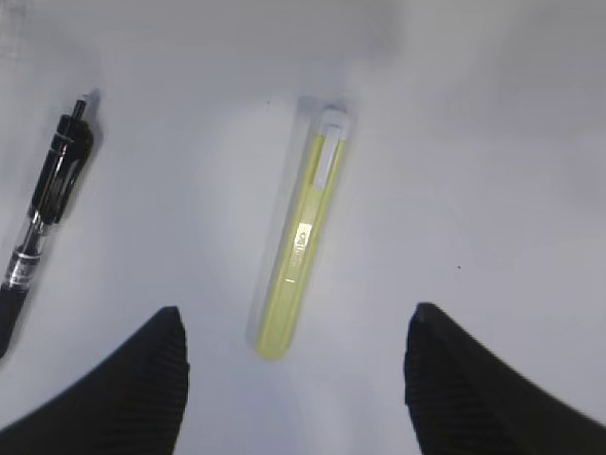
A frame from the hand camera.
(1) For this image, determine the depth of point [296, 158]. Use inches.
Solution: Around 9.3 inches.
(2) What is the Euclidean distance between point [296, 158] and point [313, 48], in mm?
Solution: The distance is about 50 millimetres.
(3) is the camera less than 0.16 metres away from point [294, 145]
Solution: nope
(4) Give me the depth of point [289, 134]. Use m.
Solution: Its depth is about 0.234 metres.
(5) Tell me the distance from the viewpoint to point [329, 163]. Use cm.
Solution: Its depth is about 22.6 centimetres.
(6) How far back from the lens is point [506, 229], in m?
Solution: The camera is 0.252 metres from point [506, 229].
